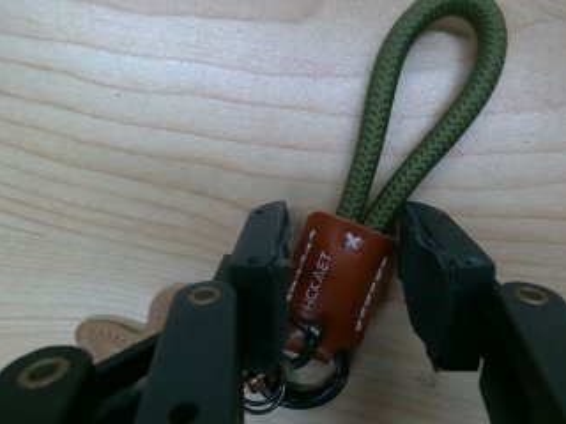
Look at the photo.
Input: What distance separates the point at x=78, y=80 from the camera in millimetres? Just the number.
Output: 113
Input: What distance separates the tan leather tag seen at x=115, y=336 from the camera in millimetres? Just the number.
Output: 116
Input: What distance separates the point at x=227, y=151 from the camera in millimetres? Just the number.
Output: 111
Input: What distance separates the point at x=257, y=68 from the camera in millimetres? Just the number.
Output: 108
Input: What distance separates the point at x=342, y=221 from the camera in millimetres? Just the number.
Output: 82
